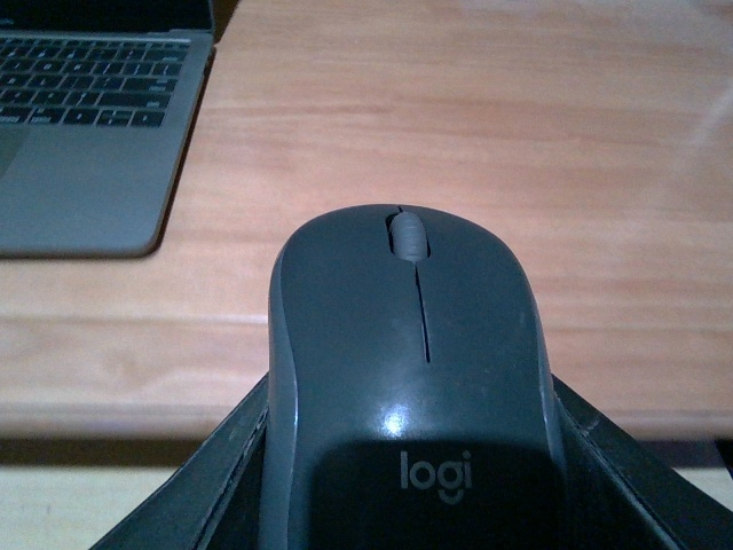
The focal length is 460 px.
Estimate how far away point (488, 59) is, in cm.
37.0
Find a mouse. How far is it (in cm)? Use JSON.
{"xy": [414, 435], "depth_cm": 7.0}
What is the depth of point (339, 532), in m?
0.067
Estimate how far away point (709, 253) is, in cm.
25.5
